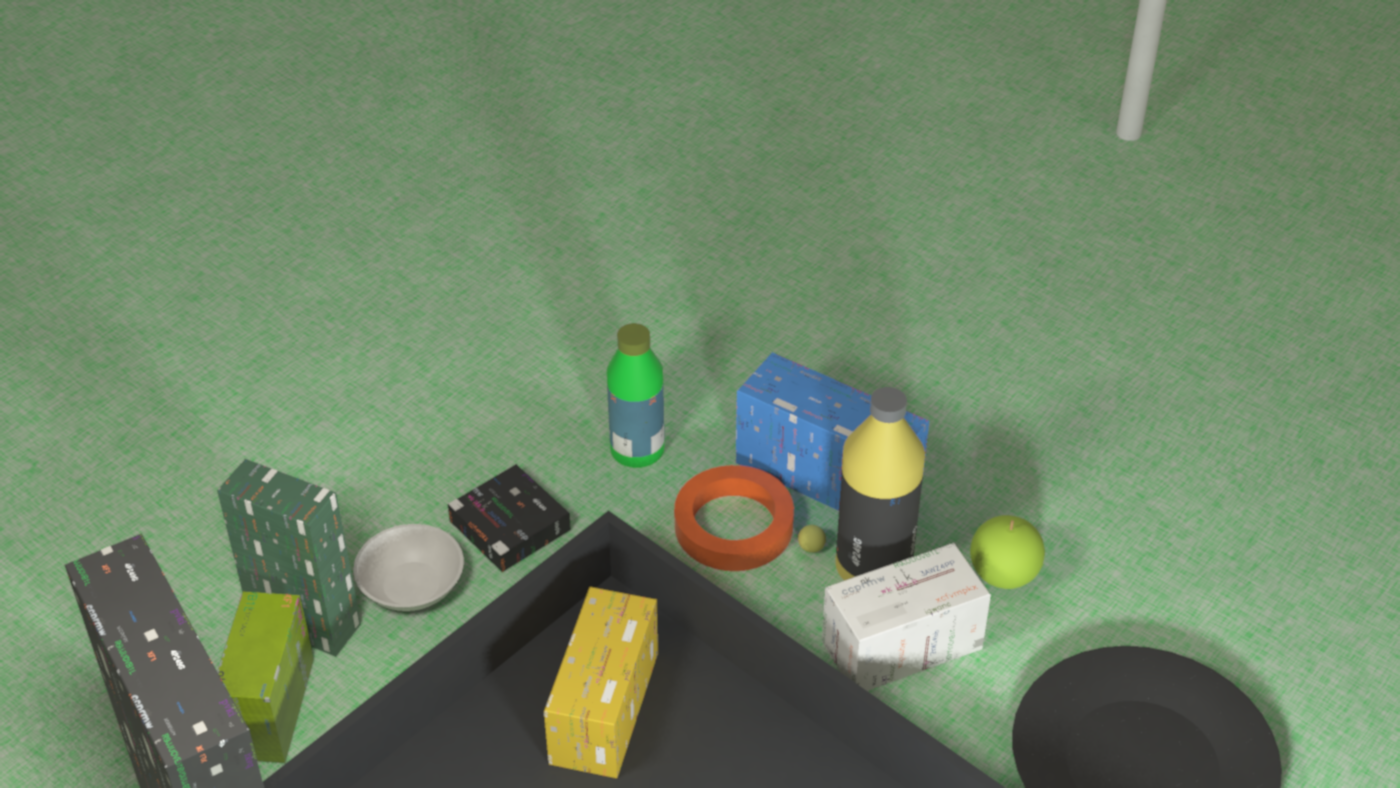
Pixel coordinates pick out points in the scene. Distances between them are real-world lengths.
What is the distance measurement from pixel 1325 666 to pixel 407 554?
814 millimetres

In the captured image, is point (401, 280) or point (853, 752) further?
point (401, 280)

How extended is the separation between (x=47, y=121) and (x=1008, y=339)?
1117 mm

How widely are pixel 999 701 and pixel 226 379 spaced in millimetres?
824

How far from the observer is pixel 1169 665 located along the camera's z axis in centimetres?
172.0

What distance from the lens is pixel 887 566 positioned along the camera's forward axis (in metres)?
1.72

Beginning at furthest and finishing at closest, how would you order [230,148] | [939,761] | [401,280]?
[230,148] → [401,280] → [939,761]

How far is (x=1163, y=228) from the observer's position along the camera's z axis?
2160 mm

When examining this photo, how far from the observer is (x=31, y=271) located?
2.11 meters

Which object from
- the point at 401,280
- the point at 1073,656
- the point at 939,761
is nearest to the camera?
the point at 939,761

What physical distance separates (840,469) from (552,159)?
606 mm

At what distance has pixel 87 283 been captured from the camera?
2097 millimetres

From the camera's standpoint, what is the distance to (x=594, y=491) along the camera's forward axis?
1.89 m

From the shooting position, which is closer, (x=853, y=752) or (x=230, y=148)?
(x=853, y=752)

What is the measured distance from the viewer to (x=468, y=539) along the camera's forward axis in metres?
1.84

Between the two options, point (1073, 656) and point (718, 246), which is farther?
point (718, 246)

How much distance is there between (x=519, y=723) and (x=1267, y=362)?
0.84m

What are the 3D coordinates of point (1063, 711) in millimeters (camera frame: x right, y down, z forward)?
(306, 267, 1695)

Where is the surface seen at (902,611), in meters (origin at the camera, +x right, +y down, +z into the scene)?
(0.170, 0.182, 1.688)

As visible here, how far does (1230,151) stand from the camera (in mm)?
2255

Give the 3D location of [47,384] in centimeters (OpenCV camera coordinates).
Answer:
(-64.5, -0.9, 199.0)

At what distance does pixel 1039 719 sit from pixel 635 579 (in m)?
0.37

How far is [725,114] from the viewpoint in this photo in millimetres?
2305
